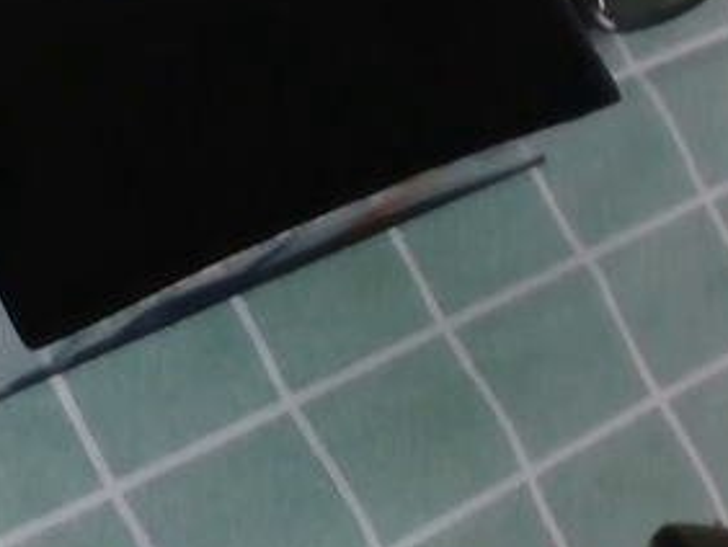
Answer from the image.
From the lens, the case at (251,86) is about 31.6 centimetres away.
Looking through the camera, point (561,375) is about 37.4 centimetres away.
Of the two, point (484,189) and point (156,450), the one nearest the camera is point (156,450).
